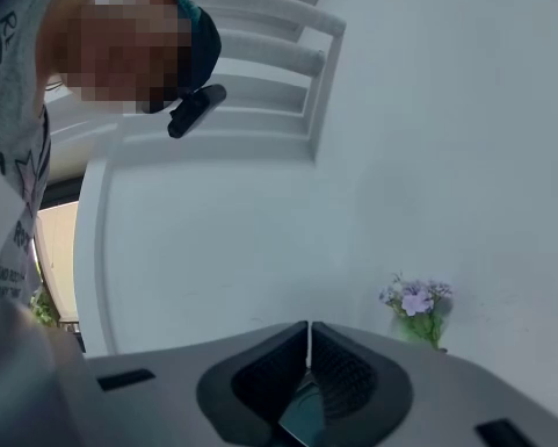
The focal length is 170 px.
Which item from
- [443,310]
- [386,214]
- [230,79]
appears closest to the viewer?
[443,310]

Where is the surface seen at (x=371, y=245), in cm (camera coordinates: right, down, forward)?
(28.8, 6.8, 49.3)

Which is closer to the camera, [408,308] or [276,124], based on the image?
[408,308]

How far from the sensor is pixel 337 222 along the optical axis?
682 millimetres

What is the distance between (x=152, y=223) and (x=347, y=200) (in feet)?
2.38

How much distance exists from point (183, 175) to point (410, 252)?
827 mm

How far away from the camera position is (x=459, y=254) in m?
0.24

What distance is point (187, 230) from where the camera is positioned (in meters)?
0.63

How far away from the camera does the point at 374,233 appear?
1.582 ft

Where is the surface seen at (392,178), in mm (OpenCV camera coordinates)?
(302, -128, 405)

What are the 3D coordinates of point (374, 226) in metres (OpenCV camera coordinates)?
(0.288, 0.008, 0.482)

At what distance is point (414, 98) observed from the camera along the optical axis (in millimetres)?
304

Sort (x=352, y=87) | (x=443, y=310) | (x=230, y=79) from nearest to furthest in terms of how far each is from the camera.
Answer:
(x=443, y=310)
(x=352, y=87)
(x=230, y=79)

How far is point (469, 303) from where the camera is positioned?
0.21 m

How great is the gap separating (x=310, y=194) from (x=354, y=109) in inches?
16.14

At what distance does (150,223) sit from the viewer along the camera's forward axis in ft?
1.96

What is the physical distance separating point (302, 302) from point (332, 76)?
990mm

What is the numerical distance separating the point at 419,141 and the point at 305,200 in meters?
0.53

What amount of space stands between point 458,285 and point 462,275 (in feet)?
0.07

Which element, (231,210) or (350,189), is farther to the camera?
(231,210)

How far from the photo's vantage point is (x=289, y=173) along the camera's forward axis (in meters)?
0.82

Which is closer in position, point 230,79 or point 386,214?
point 386,214

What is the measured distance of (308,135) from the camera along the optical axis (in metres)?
0.91
